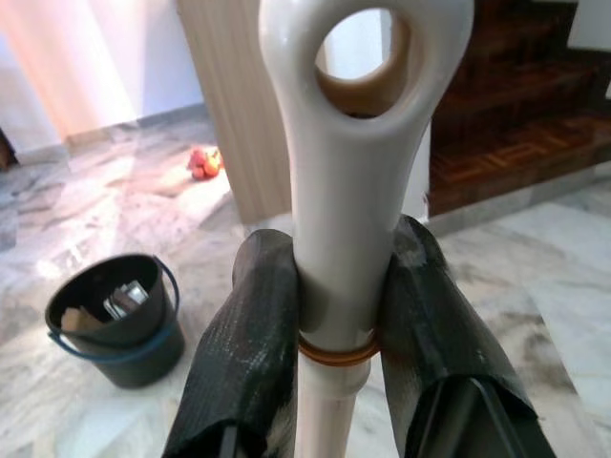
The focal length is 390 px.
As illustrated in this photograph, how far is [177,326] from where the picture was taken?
3.288 ft

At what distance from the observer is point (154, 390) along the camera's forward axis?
982mm

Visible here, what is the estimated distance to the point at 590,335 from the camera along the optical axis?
3.072ft

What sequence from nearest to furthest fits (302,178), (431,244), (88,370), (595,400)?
1. (302,178)
2. (431,244)
3. (595,400)
4. (88,370)

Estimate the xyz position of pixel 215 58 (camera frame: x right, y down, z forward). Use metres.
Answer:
(-0.295, -0.530, 1.224)

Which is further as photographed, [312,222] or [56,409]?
[56,409]

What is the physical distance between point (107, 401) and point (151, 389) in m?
0.110

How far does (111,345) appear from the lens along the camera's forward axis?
869 millimetres

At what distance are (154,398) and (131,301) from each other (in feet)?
0.810

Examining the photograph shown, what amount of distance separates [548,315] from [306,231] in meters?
1.131

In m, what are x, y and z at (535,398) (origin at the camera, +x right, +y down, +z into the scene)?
(0.494, 0.376, 0.848)

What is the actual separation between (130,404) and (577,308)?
1.157 meters

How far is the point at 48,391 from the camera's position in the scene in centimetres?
102.8

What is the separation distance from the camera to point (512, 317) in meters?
1.009

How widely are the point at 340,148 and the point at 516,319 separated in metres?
1.107

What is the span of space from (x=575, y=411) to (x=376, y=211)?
1.013 metres

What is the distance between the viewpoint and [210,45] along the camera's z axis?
120.0cm

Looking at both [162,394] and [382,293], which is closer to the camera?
[382,293]

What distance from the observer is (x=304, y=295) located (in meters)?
0.083

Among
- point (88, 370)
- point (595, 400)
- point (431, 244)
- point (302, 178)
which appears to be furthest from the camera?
point (88, 370)

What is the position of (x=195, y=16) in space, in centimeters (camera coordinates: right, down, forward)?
(-33.6, -62.2, 114.8)

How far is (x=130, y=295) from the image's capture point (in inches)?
39.72

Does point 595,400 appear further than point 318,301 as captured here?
Yes
